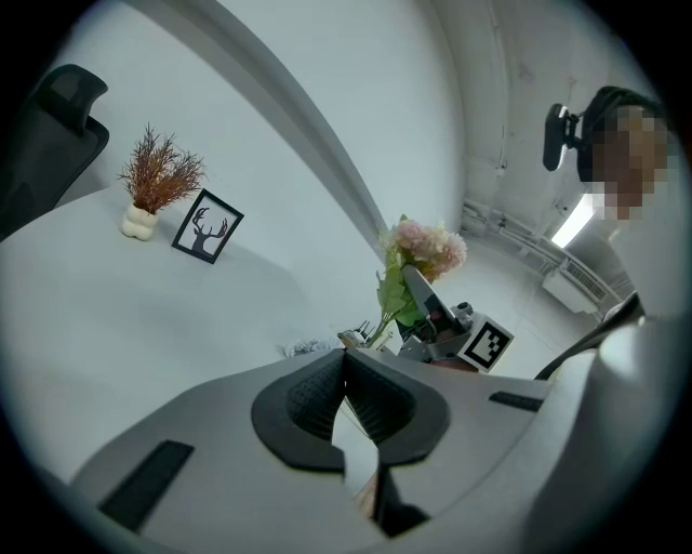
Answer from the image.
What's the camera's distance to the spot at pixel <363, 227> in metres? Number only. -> 1.31
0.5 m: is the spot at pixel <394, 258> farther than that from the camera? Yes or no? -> No.
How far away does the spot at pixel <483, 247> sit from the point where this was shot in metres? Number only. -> 2.53
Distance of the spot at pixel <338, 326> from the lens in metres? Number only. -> 1.98
